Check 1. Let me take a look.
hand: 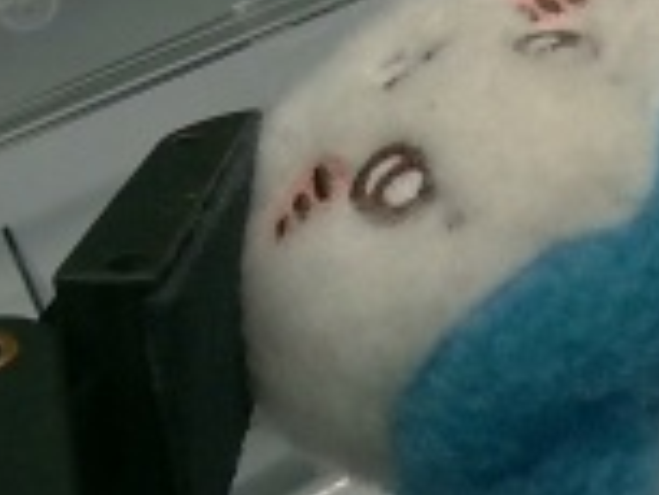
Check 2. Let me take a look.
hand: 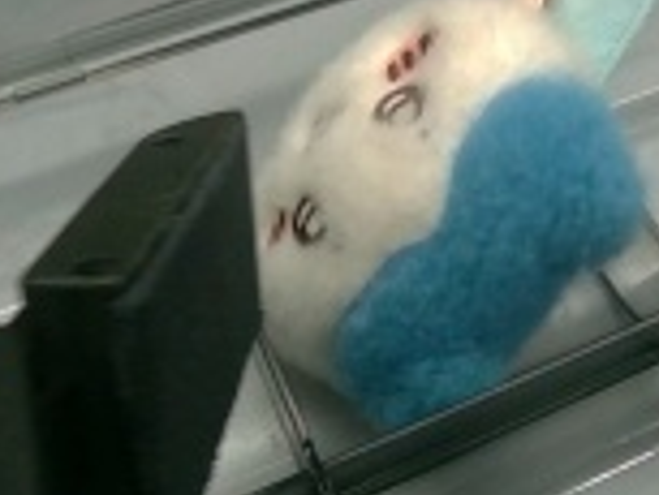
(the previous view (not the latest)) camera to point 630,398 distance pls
about 7.1 cm

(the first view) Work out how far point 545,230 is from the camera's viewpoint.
about 7.0 cm

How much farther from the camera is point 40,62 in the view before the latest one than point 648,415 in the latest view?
13.3 cm

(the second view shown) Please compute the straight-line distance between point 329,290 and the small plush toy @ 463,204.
about 2.3 cm

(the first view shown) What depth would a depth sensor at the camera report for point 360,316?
about 7.4 cm

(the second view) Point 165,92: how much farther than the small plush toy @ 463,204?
about 2.4 cm

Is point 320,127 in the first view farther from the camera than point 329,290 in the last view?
no

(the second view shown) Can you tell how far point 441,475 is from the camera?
about 14.3 cm

